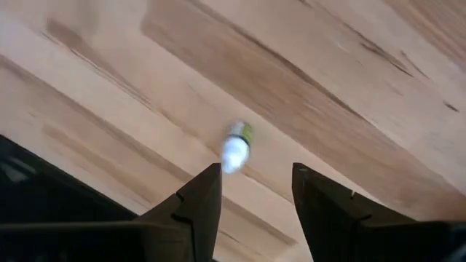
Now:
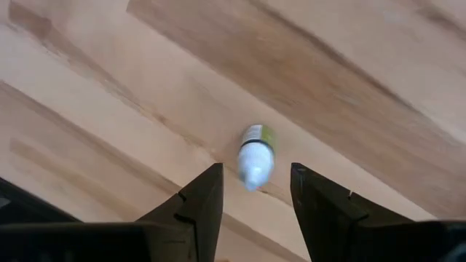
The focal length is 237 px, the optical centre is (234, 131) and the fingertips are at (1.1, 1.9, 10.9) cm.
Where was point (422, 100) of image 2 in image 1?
[366, 109]
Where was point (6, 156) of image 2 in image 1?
[39, 137]
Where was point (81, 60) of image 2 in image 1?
[103, 67]
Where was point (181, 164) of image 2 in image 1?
[179, 149]
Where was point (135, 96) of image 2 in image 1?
[144, 95]
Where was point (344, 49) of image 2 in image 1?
[304, 67]
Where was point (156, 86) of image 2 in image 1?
[161, 88]
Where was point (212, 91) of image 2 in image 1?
[204, 94]
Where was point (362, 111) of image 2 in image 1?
[321, 116]
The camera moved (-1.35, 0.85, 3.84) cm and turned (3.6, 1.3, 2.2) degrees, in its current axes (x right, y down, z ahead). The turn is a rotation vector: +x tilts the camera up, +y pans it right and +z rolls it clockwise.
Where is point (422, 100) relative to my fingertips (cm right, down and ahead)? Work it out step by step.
Same point in image 1: (366, 109)
Lens distortion: small
With the camera's turn undone = (366, 109) rotated by (-3.6, -1.3, -2.2) degrees = (358, 119)
Shift in x = 358 − 422 = -64 px
Pixels from centre = 358 − 234 = 124 px
Depth = (focal length × move right − pixels from centre × move ahead) / shift = (237 × (-1.35) − 124 × 3.84) / (-64) = (-319.95 − 476.16) / (-64) = -796.11 / (-64) = 12.4 cm
Right of the camera ≈ 10.0 cm
Down from the camera ≈ -1.7 cm
From the fingertips = (right, down, depth) − fingertips = (10.0, -1.7, 12.4) − (1.1, 1.9, 10.9) = (8.9, -3.6, 1.5) cm
Would closing now pinch that exact spot? no
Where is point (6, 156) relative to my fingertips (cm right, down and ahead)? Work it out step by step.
Same point in image 1: (39, 137)
Lens distortion: small
With the camera's turn undone = (39, 137) rotated by (-3.6, -1.3, -2.2) degrees = (30, 160)
Shift in x = 30 − 6 = 24 px
Pixels from centre = 30 − 234 = -204 px
Depth = (focal length × move right − pixels from centre × move ahead) / shift = (237 × (-1.35) − (-204) × 3.84) / 24 = (-319.95 − (-783.36)) / 24 = 463.41 / 24 = 19.3 cm
Right of the camera ≈ -18.9 cm
Down from the camera ≈ 2.0 cm
From the fingertips = (right, down, depth) − fingertips = (-18.9, 2.0, 19.3) − (1.1, 1.9, 10.9) = (-20.0, 0.1, 8.4) cm
Would closing now pinch that exact spot? no
